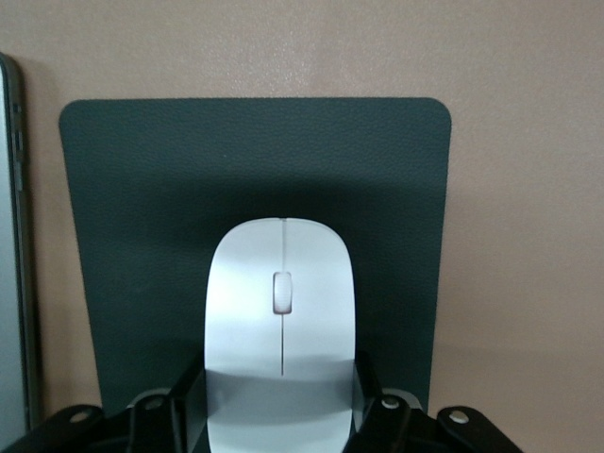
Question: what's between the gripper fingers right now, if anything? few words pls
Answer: a white computer mouse

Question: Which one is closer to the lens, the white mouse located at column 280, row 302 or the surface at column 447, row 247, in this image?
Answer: The white mouse located at column 280, row 302

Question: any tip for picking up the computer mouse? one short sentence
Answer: Grip it gently by its sides and avoid pressing the buttons or scroll wheel.

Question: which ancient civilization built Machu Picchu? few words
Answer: the Inca

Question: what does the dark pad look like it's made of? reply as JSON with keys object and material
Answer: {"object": "dark pad", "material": "leather or faux leather"}

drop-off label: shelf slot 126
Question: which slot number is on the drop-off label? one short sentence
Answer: The drop-off label says shelf slot 126.

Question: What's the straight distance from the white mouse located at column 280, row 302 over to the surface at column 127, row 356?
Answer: 89 millimetres

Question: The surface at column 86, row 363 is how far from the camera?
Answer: 174 millimetres

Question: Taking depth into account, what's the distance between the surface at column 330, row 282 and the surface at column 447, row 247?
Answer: 60 millimetres

